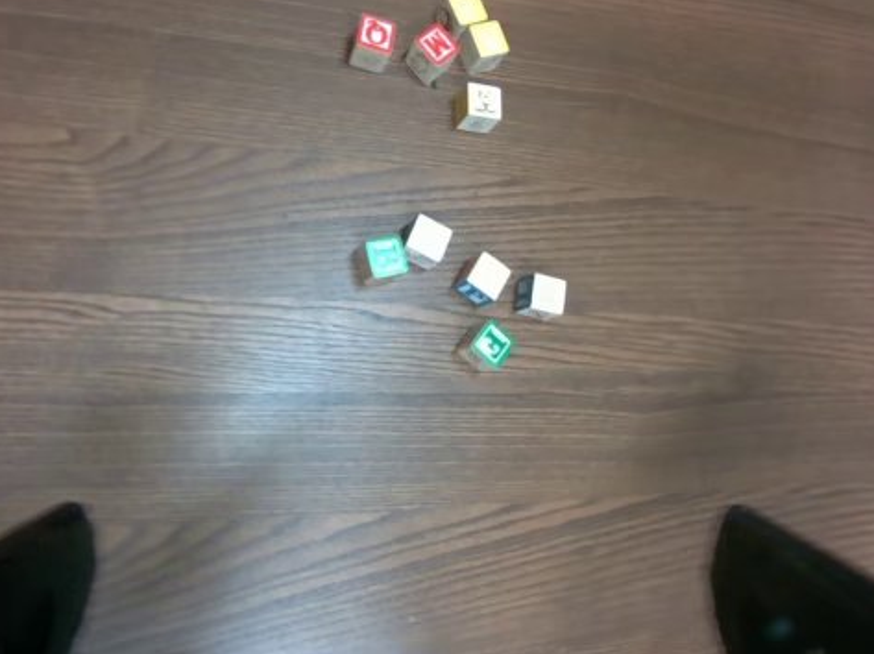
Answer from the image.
are the fingers sitting to the right of the whitish block near (x=425, y=233)?
1: No
2: Yes
Answer: 1
How do I get the whitish block near (x=425, y=233) to the location of the green block near (x=385, y=248)? Answer in camera directions: left/right, up/down, forward/back.
1: left 3.2 cm / down 1.3 cm / back 1.1 cm
2: right 3.2 cm / down 1.3 cm / back 1.1 cm
Answer: 1
